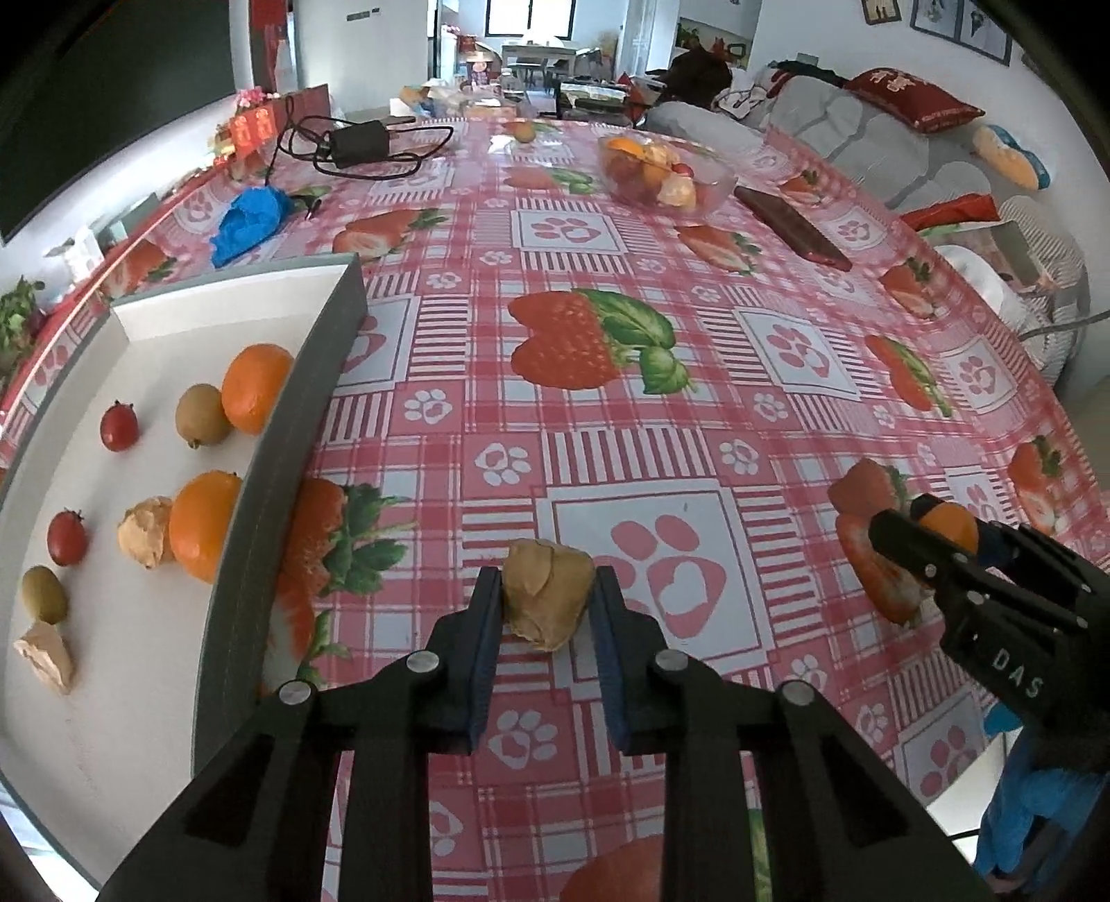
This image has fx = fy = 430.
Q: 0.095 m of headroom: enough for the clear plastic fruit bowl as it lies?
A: yes
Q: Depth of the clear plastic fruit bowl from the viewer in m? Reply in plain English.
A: The camera sees the clear plastic fruit bowl at a depth of 0.263 m.
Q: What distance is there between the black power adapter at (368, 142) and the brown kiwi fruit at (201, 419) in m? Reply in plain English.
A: The distance from the black power adapter at (368, 142) to the brown kiwi fruit at (201, 419) is 0.412 m.
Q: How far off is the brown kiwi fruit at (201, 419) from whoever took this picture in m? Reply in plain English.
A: The brown kiwi fruit at (201, 419) lies at roughly 0.128 m from the camera.
